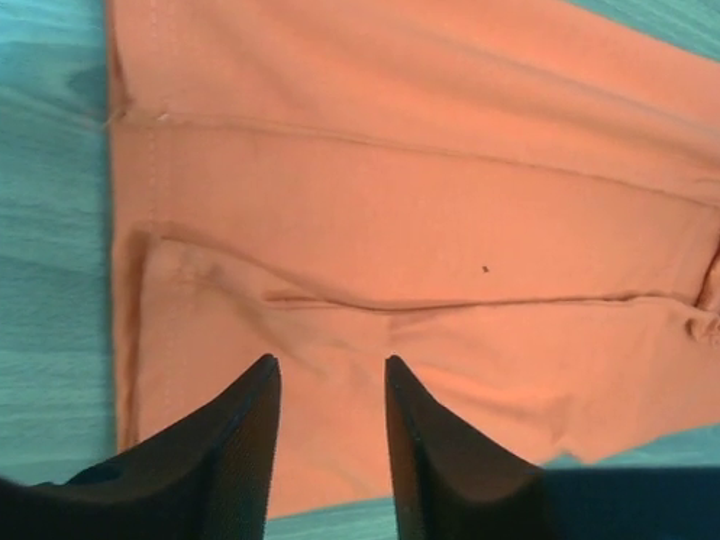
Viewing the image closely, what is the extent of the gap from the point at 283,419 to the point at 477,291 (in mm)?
111

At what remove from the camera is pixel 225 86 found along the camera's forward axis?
0.628ft

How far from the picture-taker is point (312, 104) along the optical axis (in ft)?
0.686

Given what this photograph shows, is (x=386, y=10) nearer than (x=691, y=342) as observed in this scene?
Yes

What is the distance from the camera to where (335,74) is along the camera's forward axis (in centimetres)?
21.2

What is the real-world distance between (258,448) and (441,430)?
0.144 ft

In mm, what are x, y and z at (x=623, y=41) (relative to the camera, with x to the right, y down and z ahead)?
(129, -112, 282)

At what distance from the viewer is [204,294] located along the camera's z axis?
206mm

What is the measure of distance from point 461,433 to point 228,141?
5.68 inches

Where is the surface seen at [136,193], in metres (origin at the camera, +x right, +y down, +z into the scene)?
(-0.074, -0.025, 0.189)

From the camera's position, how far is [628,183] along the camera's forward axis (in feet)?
1.019

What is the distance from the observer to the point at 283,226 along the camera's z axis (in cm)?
21.9

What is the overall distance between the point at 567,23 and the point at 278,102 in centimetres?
14.6

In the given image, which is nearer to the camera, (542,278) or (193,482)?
(193,482)

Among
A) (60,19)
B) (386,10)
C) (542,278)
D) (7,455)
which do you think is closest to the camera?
(60,19)

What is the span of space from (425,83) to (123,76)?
0.380 feet

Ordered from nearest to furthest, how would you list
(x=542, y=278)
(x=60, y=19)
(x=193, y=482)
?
(x=193, y=482)
(x=60, y=19)
(x=542, y=278)

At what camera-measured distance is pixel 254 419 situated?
11.3 cm

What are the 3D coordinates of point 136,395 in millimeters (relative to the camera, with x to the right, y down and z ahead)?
(-82, 47, 205)

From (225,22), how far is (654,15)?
0.228 m

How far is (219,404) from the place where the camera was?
4.17 inches

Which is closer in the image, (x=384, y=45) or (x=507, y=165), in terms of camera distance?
(x=384, y=45)

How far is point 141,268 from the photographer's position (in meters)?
0.194
